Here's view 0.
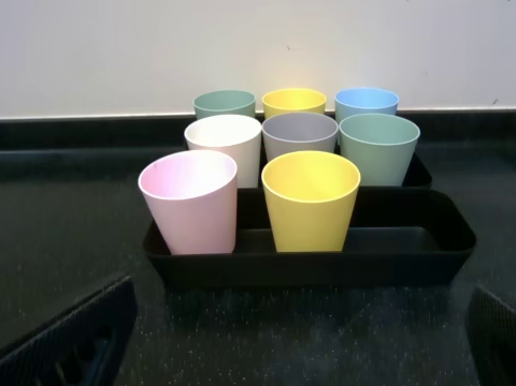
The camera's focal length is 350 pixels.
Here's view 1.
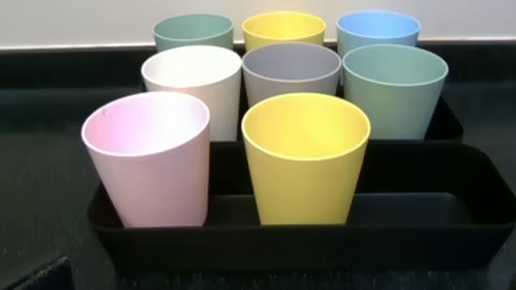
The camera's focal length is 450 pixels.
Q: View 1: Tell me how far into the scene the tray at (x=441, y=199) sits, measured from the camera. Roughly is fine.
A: I'd say 33 centimeters.
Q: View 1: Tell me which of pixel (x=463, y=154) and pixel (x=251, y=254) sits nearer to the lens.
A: Pixel (x=251, y=254) is in front.
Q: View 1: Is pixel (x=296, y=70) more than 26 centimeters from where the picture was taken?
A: yes
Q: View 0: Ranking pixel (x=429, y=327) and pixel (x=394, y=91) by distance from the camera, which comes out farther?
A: My answer is pixel (x=394, y=91).
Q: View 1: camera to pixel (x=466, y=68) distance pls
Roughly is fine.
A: The depth is 48 centimeters.
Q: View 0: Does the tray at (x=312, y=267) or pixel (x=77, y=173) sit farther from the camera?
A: Pixel (x=77, y=173) is the more distant one.
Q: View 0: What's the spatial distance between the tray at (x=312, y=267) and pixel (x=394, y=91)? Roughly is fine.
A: Roughly 30 centimeters.
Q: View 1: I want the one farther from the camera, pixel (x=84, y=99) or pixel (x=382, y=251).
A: Pixel (x=84, y=99), I'd say.
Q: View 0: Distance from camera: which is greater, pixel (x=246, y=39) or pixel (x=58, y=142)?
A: That would be pixel (x=58, y=142).
